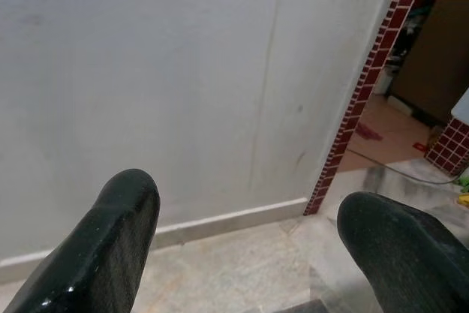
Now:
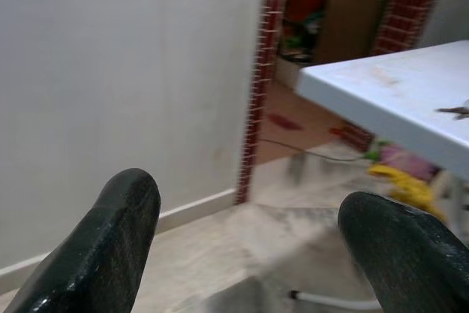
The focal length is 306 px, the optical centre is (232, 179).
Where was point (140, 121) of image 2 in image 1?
[229, 116]
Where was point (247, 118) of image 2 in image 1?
[339, 125]
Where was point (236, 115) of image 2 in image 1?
[328, 121]
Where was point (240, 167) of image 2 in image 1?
[318, 177]
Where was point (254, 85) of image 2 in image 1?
[356, 90]
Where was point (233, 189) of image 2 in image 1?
[305, 199]
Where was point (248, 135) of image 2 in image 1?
[334, 144]
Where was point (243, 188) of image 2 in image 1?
[316, 199]
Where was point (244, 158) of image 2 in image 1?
[324, 167]
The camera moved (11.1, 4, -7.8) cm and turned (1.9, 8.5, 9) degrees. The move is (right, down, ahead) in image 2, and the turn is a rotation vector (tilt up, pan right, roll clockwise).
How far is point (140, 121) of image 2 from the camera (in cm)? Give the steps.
Same point in image 1: (229, 116)
Lens distortion: small
Without the rotation = (229, 116) rotated by (-1.9, -8.5, -9) degrees = (174, 130)
Shift in x = 174 - 140 = 34 px
Pixels from centre = 174 - 232 = -58 px
Depth = (focal length * move right - pixels from centre * move ahead) / shift = (306 * 11.1 - (-58) * (-7.8)) / 34 = (3396.6 - 452.4) / 34 = 2944.2 / 34 = 86.6 cm
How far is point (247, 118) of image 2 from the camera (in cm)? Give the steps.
Same point in image 1: (339, 125)
Lens distortion: small
Without the rotation = (339, 125) rotated by (-1.9, -8.5, -9) degrees = (282, 125)
Shift in x = 282 - 247 = 35 px
Pixels from centre = 282 - 232 = 50 px
Depth = (focal length * move right - pixels from centre * move ahead) / shift = (306 * 11.1 - 50 * (-7.8)) / 35 = (3396.6 - (-390)) / 35 = 3786.6 / 35 = 108.2 cm
